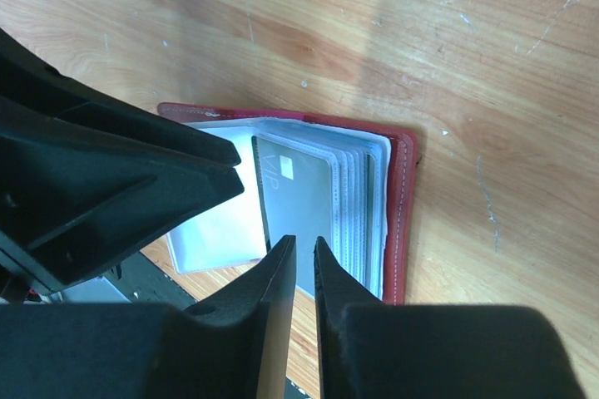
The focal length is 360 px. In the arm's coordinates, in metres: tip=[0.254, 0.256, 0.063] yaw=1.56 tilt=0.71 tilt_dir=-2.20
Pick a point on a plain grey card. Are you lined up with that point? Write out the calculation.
Plain grey card: at (294, 174)
Spot straight below the gripper: (329, 223)
Offset right in the image ≈ -0.021 m
Offset up in the image ≈ 0.018 m
Image right, in the arm's axes = (cos(yaw), sin(yaw)) = (cos(1.56), sin(1.56)) = (0.011, 1.000)
Image up, in the arm's axes = (-sin(yaw), cos(yaw)) = (-1.000, 0.011)
Move = offset right × image right + offset up × image up = -0.021 × (0.011, 1.000) + 0.018 × (-1.000, 0.011) = (-0.018, -0.021) m
New position = tip + move = (0.254, 0.256) + (-0.018, -0.021) = (0.236, 0.235) m
Length of the move = √((-0.018)² + (-0.021)²) = 0.028 m
Lined up (within 0.02 m)? 0.028 ≥ 0.02, so no
